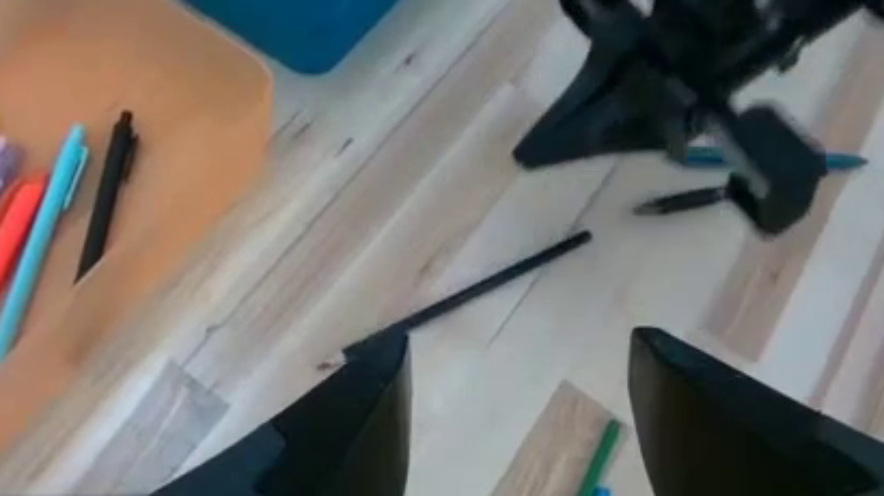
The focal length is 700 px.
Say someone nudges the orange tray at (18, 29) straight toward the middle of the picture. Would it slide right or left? Right
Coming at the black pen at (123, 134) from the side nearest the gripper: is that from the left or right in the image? Right
